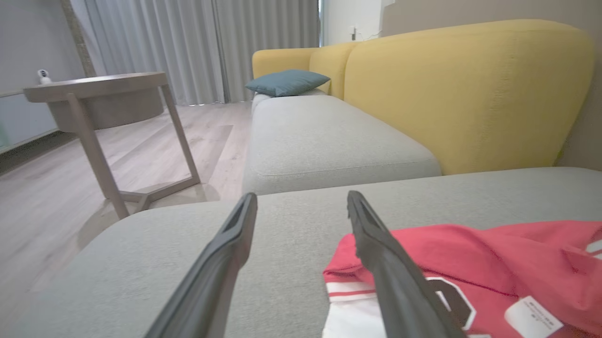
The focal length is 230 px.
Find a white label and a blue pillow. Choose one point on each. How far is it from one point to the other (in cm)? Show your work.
White label: at (529, 318), depth ≈ 15.2 cm
Blue pillow: at (289, 82), depth ≈ 158.9 cm
Gap across the image ≈ 80.6 cm
Depth gap = 158.9 - 15.2 = 143.7 cm
Straight-line distance = √(gap across the image² + depth gap²) = √(80.6² + 143.7²) = 164.8 cm
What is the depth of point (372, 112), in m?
1.146
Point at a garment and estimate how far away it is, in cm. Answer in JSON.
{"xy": [492, 266], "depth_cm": 19.3}
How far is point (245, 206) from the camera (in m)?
0.092
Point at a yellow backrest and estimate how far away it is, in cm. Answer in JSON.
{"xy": [477, 87], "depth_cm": 55.9}
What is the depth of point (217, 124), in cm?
236.5
